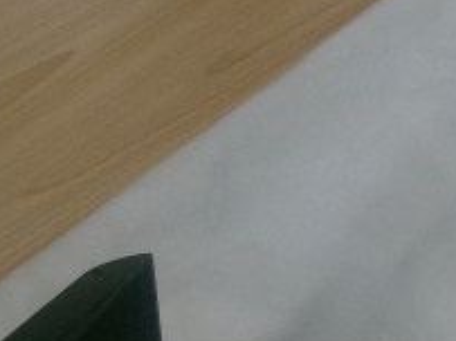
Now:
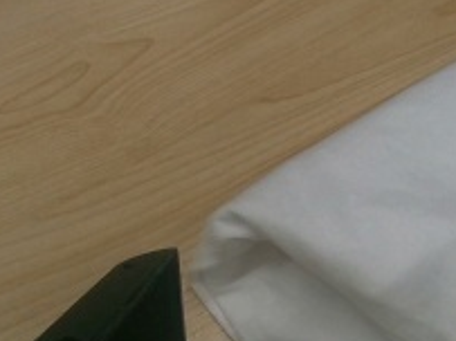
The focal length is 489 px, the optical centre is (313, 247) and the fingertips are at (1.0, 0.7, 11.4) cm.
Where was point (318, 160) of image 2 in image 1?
[41, 265]
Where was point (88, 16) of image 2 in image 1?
out of view
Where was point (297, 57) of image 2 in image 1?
[66, 140]
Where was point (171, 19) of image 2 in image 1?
out of view
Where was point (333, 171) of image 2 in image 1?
[53, 275]
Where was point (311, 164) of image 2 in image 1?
[33, 271]
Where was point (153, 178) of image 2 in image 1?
out of view
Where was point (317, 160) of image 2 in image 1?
[41, 265]
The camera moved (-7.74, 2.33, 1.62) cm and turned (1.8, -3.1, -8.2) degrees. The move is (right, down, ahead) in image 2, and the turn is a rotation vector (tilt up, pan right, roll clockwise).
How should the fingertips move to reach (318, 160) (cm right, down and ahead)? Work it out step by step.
Match in image 1: (41, 265)
Lens distortion: small
Without the rotation = (41, 265) rotated by (-1.8, 3.1, 8.2) degrees = (74, 244)
Disparity in x = 74 − 318 = -244 px
Pixels from centre = 74 − 313 = -239 px
Depth = (focal length × move right − pixels from centre × move ahead) ÷ disparity = (489 × (-7.74) − (-239) × 1.62) ÷ (-244) = (-3784.86 − (-387.18)) ÷ (-244) = -3397.68 ÷ (-244) = 13.9 cm
Right of the camera = (x − centre x) × depth ÷ focal length = (318 − 313) × 13.9 ÷ 489 = 0.1 cm
Down from the camera = (y − centre y) × depth ÷ focal length = (160 − 247) × 13.9 ÷ 489 = -2.5 cm
From the fingertips = (right, down, depth) − fingertips = (0.1, -2.5, 13.9) − (1.0, 0.7, 11.4) = (-0.9, -3.2, 2.5) cm
Between the fingers? no
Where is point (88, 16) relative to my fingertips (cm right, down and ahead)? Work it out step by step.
Match in image 1: out of view, so can't triangulate
Estimated depth ≈ 19.1 cm
Right of the camera = (x − centre x) × depth ÷ focal length = (88 − 313) × 19.1 ÷ 489 = -8.8 cm
Down from the camera = (y − centre y) × depth ÷ focal length = (16 − 247) × 19.1 ÷ 489 = -9.0 cm
From the fingertips = (right, down, depth) − fingertips = (-8.8, -9.0, 19.1) − (1.0, 0.7, 11.4) = (-9.8, -9.7, 7.7) cm
Between the fingers? no
